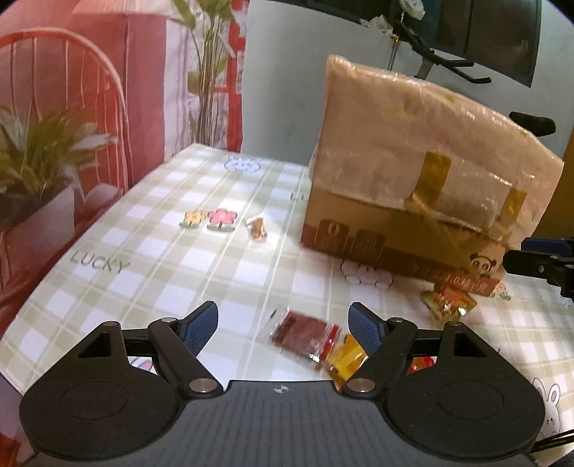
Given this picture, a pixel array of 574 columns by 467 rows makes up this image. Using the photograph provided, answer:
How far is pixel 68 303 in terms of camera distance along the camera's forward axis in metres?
0.220

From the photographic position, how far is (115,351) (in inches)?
2.65

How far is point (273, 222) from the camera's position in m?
0.372

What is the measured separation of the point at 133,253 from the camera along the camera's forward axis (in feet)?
0.962

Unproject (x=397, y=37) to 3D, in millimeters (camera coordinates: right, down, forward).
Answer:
(710, -1279, 1185)

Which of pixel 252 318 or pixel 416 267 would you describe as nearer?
pixel 252 318

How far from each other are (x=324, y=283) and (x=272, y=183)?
0.756 feet

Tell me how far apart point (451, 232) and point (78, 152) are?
0.512 meters

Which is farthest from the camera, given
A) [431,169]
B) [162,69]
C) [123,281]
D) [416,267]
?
[162,69]

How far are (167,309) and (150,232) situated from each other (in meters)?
0.128

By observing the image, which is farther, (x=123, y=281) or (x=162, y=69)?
(x=162, y=69)

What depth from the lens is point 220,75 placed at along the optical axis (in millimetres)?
615

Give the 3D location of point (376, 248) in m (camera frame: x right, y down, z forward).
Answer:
(0.110, 0.006, 0.303)

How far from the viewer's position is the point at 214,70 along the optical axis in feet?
1.885

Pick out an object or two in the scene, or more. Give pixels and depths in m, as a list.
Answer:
- yellow packet (346, 359): 0.210 m

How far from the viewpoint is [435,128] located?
0.660 ft

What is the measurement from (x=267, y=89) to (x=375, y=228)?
1065 mm

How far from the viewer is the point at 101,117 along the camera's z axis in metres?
0.318
